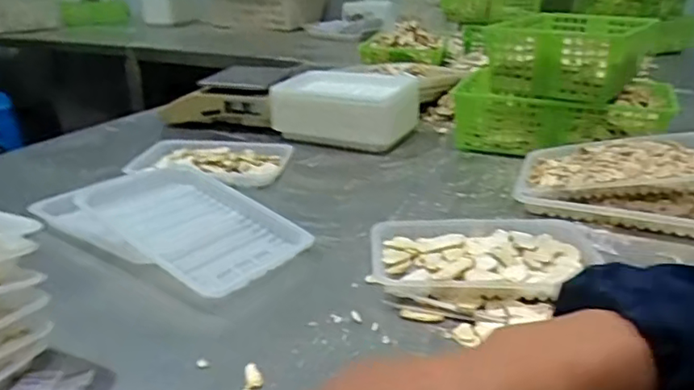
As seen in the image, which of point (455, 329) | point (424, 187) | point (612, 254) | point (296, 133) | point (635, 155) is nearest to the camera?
point (455, 329)

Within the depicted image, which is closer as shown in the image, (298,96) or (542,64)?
(542,64)

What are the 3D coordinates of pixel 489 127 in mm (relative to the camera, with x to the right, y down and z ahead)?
(244, -116, 999)

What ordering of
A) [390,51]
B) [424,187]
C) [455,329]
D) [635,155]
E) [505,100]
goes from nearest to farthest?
1. [455,329]
2. [635,155]
3. [424,187]
4. [505,100]
5. [390,51]

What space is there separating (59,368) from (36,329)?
41 mm

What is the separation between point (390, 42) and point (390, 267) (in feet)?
3.722

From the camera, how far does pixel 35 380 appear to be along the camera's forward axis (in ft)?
1.508

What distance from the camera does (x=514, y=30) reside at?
951 mm

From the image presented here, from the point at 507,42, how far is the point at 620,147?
0.843 feet

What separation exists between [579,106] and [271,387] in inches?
26.69

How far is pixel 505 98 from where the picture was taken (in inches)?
37.69

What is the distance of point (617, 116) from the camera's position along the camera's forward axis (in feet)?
2.960

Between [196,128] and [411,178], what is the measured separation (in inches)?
20.11

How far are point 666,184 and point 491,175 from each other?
26.7 cm

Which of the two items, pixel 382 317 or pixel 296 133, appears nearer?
pixel 382 317

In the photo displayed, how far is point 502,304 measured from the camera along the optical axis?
55.0cm

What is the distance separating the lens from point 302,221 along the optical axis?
758 mm

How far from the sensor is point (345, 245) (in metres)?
0.688

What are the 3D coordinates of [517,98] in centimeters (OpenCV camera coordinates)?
(27.8, -15.7, 94.9)

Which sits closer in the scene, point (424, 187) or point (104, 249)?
point (104, 249)

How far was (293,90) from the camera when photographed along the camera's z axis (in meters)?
1.051

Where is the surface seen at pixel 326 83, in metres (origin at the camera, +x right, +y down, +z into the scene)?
(-0.041, -0.225, 1.172)

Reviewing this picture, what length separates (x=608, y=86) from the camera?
2.901 ft
